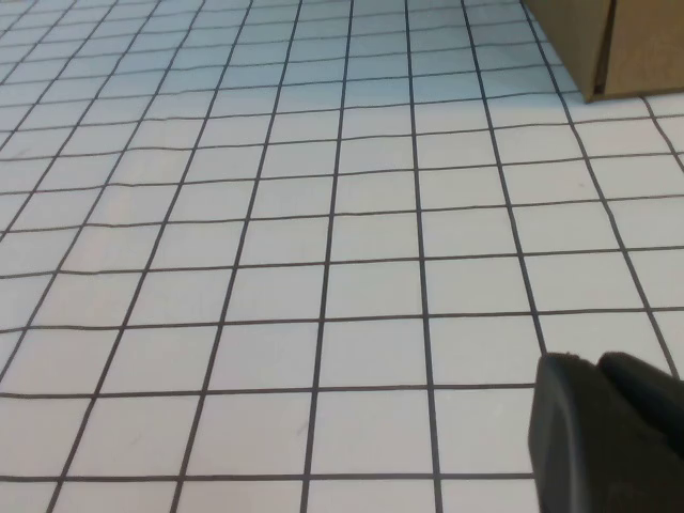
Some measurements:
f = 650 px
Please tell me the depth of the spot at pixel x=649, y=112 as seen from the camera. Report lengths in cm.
38.5 cm

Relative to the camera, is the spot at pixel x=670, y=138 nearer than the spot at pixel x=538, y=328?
No

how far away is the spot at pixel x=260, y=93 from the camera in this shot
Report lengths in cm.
45.1 cm

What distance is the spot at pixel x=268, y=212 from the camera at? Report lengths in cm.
35.0 cm

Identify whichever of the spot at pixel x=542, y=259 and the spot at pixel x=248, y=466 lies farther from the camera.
The spot at pixel x=542, y=259

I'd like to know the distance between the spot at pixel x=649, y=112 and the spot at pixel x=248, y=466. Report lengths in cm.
30.9 cm

